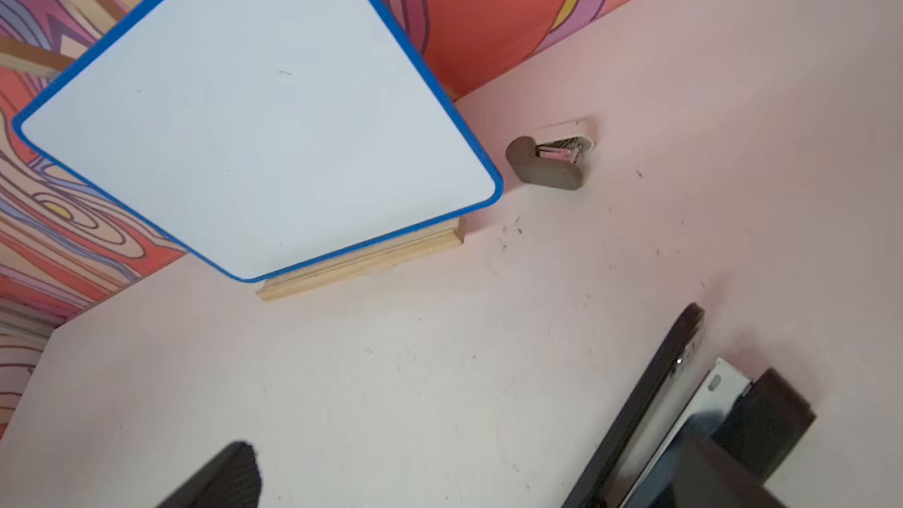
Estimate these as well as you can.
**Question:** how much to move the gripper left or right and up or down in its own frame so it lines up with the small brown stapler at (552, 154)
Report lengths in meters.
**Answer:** Move 0.057 meters right and 0.040 meters down.

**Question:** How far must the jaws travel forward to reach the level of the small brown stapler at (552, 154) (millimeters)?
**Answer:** Around 287 millimeters to go.

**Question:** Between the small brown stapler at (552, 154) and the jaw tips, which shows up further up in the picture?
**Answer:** The small brown stapler at (552, 154) is further up in the picture.

